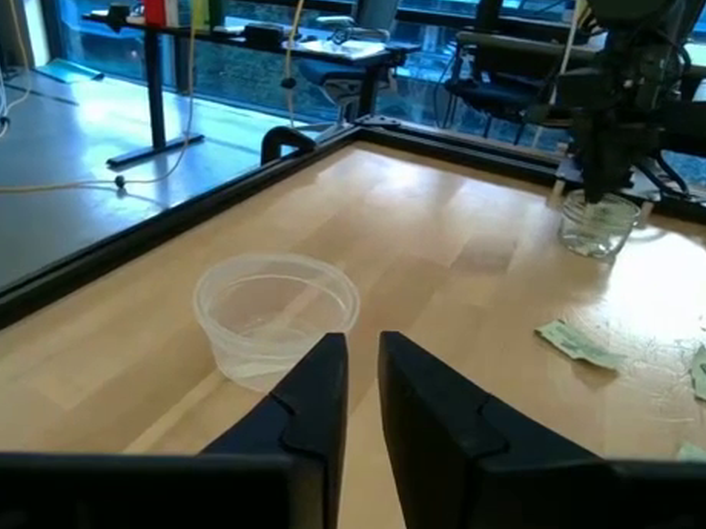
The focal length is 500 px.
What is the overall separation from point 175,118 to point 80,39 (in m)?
1.650

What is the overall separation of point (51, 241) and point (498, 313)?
2.176 meters

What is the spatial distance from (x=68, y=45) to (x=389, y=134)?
4770mm

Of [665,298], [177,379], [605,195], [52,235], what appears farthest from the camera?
[52,235]

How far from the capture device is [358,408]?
31.8cm

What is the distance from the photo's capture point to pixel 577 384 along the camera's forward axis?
14.55 inches

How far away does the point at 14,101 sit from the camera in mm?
3659

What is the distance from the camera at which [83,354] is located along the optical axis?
1.050 ft

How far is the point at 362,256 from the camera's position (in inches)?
19.24

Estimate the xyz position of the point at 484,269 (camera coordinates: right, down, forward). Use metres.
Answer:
(0.126, 0.005, 0.499)

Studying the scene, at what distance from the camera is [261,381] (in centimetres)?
31.2

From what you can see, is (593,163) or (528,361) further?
(593,163)

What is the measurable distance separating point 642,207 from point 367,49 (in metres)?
1.858

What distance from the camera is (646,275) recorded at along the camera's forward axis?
535mm

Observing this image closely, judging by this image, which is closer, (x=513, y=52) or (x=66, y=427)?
(x=66, y=427)

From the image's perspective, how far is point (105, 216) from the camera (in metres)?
2.302

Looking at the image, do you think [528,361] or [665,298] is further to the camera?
[665,298]

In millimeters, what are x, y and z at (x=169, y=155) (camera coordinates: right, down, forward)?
(-1184, -702, 3099)

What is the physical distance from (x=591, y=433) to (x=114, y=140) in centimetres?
350.8

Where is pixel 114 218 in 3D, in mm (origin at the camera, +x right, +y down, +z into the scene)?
(-1164, -224, 2316)

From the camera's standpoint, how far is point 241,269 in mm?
350

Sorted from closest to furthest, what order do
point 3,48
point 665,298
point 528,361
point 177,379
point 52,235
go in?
point 177,379 → point 528,361 → point 665,298 → point 52,235 → point 3,48

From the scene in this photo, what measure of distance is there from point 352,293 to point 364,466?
10.9cm
